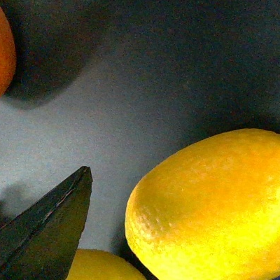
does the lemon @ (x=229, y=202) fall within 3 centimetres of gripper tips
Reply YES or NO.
YES.
